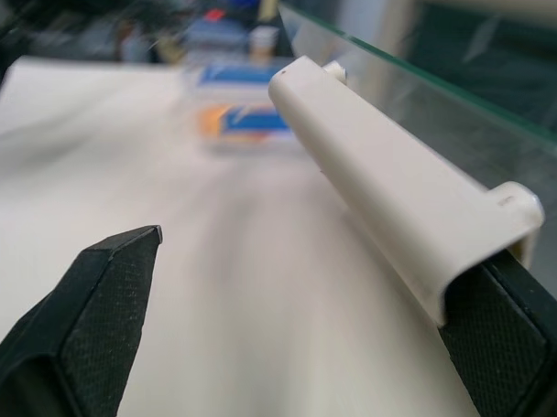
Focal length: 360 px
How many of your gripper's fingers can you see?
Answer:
You can see two of the gripper's fingers.
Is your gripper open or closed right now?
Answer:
Open
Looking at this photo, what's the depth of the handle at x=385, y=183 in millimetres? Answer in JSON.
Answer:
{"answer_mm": 97}
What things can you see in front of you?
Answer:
White table, white plastic piece, glass panel, blurry blue and orange packages
